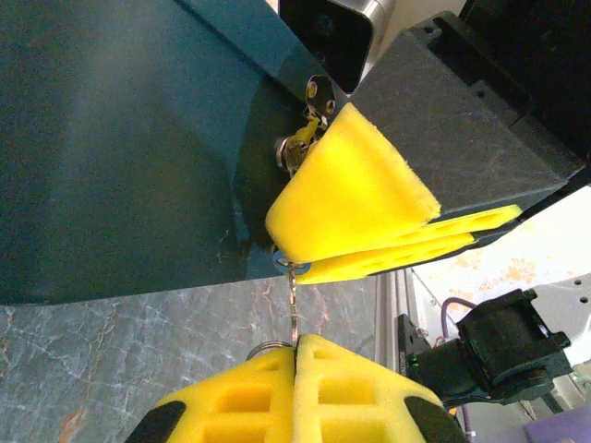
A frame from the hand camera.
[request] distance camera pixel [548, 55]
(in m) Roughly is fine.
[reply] Roughly 0.09 m.
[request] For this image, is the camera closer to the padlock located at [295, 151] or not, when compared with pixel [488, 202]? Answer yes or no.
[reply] No.
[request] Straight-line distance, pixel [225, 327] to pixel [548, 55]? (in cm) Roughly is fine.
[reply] Roughly 21 cm.
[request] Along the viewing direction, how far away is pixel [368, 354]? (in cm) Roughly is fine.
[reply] Roughly 36 cm.
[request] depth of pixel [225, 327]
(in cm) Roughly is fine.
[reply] Roughly 23 cm.
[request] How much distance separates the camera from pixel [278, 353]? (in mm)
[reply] Roughly 84 mm.
